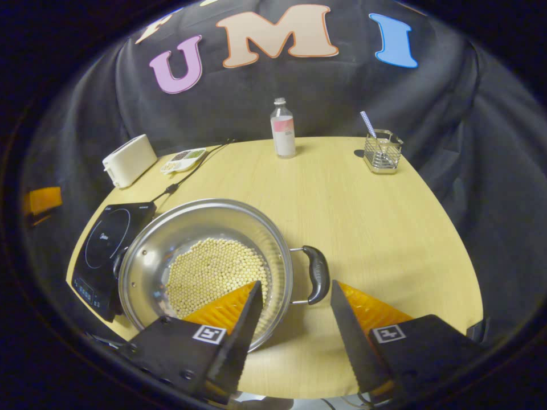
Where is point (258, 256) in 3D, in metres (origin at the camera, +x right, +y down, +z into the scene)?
(-0.025, 0.092, 0.281)

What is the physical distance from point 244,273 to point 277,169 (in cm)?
31.7

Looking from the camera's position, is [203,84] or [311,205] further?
[203,84]

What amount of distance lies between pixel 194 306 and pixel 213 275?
69mm

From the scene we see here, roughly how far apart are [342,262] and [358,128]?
22.16 inches

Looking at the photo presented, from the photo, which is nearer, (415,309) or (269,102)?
(415,309)

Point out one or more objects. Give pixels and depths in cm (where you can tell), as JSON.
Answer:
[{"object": "steel pot", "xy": [200, 228], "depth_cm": 31.5}, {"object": "wooden table", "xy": [366, 228], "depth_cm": 29.4}, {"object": "black induction cooktop", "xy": [103, 242]}]

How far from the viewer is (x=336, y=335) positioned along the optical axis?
0.557 feet

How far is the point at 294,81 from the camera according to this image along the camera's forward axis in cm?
46.6

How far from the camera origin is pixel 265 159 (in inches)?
21.09

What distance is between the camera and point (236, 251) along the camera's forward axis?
0.993 ft

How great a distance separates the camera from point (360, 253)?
259 millimetres

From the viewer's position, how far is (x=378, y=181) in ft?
1.26

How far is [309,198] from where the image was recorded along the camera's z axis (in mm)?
378

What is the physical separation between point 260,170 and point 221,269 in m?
0.31

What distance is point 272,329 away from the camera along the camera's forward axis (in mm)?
140

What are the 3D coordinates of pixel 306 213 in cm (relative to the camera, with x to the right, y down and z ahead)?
(6.3, 1.9, 34.5)

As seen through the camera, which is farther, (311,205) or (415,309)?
(311,205)
